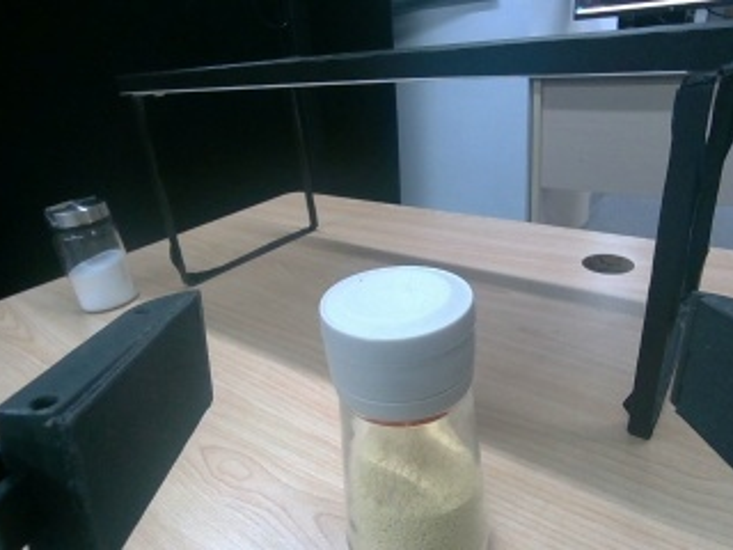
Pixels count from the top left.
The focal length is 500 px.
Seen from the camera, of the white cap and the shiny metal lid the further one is the shiny metal lid.
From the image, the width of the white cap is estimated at 6.1 cm.
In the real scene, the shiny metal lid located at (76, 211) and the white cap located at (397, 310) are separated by 53.9 cm, point to point.
